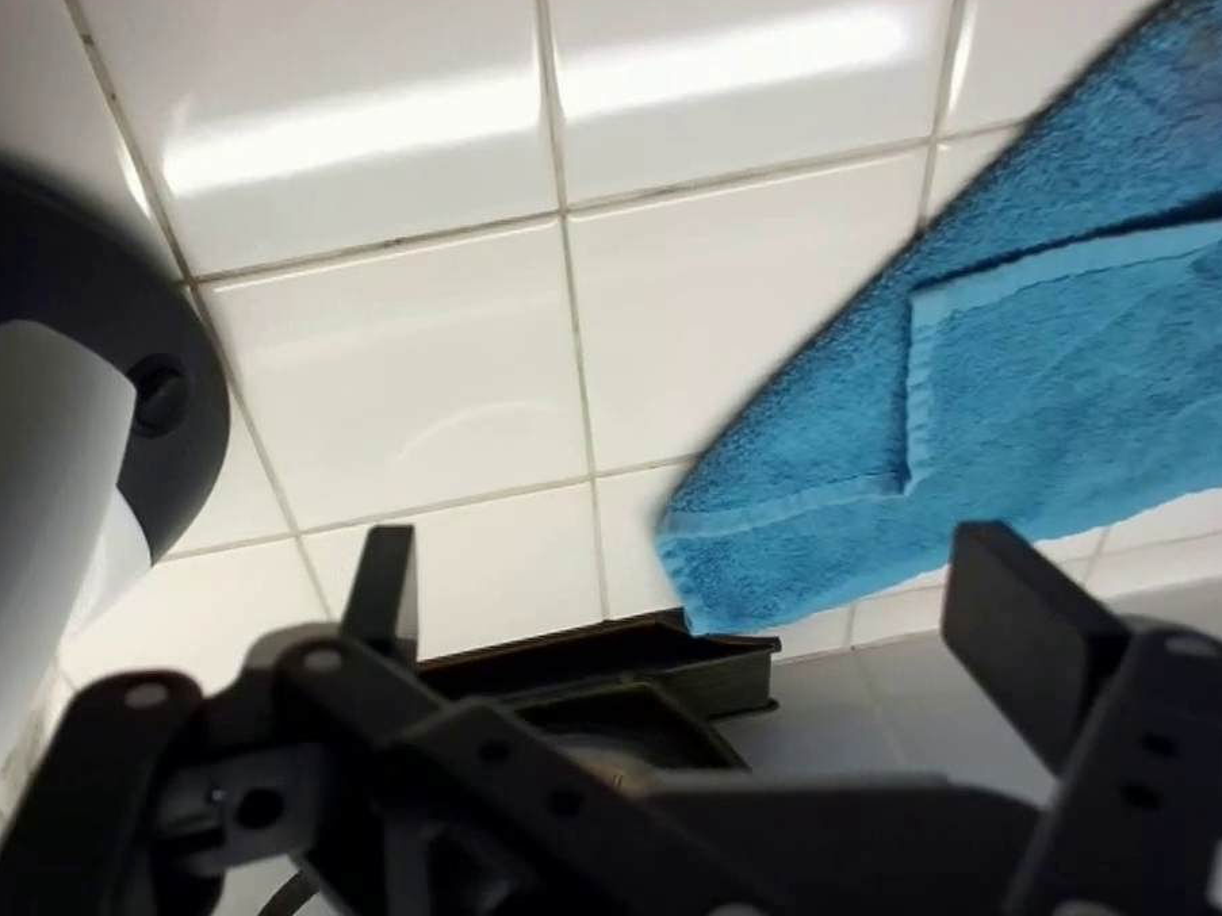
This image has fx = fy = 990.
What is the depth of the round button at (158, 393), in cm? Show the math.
True size ≈ 2.3 cm
Opposite edges: (156, 355), (162, 434)
Size in pixels = √((162 - 156)² + (434 - 355)²) = 79 px
Distance = focal length × true size / size in pixels = 990 × 2.3 / 79 = 28.8 cm
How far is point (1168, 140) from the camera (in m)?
0.288
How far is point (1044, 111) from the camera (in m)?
0.287
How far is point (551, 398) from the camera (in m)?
0.341
